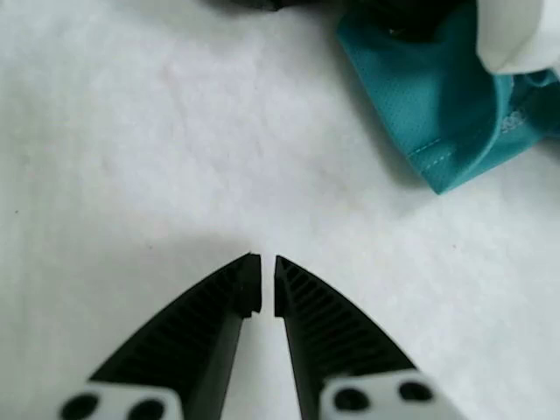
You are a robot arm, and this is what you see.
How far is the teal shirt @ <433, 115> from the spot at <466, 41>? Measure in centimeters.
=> around 2.5 cm
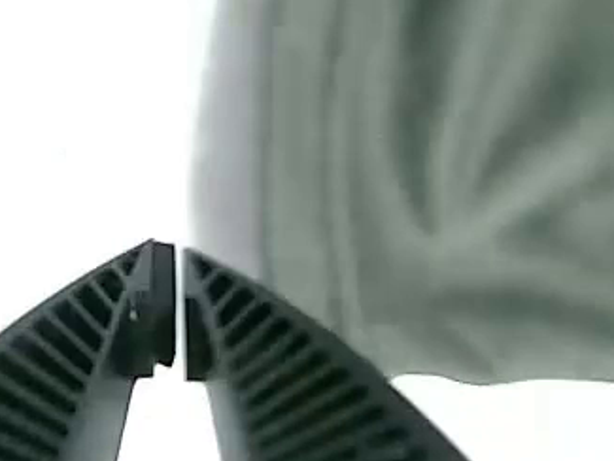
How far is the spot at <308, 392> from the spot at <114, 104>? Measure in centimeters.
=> around 8.6 cm
